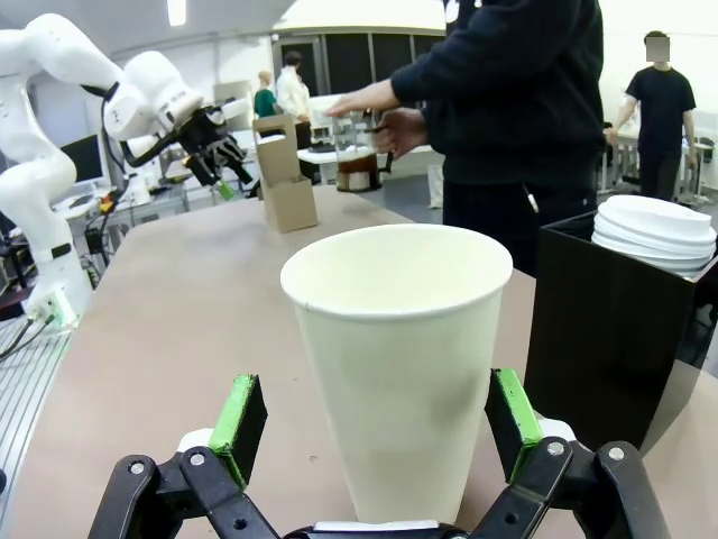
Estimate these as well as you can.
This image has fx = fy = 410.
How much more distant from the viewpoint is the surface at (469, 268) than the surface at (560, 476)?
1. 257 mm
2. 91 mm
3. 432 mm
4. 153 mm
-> 2. 91 mm
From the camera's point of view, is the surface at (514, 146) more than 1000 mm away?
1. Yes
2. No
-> 2. No
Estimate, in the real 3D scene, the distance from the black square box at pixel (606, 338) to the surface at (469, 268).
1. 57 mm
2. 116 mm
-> 2. 116 mm
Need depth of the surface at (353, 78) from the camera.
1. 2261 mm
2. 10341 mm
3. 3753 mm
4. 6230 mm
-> 4. 6230 mm
